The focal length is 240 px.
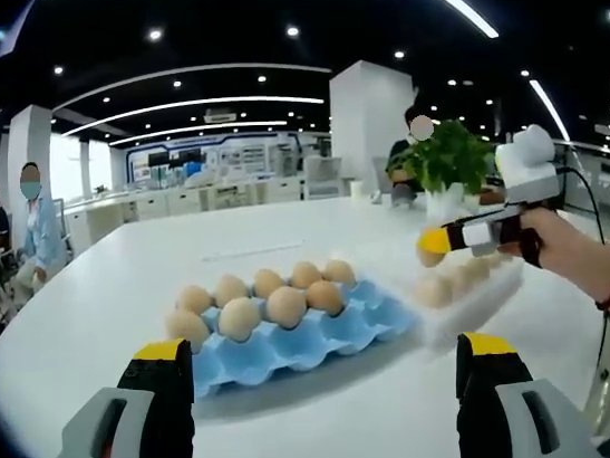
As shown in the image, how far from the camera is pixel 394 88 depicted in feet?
10.464

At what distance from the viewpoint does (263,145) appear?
19.527ft

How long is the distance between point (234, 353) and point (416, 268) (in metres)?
0.279

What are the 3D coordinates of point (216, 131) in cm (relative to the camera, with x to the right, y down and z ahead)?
(-233.4, -254.0, 553.8)

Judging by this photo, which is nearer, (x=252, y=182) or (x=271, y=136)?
(x=252, y=182)

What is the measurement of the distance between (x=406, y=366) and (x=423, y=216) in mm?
710

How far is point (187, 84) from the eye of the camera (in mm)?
3627

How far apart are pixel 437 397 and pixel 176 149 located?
668.5cm

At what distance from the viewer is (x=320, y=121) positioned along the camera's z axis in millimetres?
5937

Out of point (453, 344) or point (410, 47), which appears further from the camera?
point (410, 47)

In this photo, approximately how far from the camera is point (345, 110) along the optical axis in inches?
139.24

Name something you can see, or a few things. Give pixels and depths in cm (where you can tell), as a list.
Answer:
- blue egg tray [321,343]: 19.4 cm
- white tray [478,292]
- potted plant [445,170]: 61.9 cm

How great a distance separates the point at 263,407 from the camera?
15.0 cm

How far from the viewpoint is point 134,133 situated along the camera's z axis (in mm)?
4877

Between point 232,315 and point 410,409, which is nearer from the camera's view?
point 410,409

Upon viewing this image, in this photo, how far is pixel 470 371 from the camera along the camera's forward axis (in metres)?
0.062

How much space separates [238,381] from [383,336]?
0.457 feet

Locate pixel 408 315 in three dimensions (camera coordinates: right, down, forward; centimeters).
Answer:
(10.5, 8.8, 21.3)
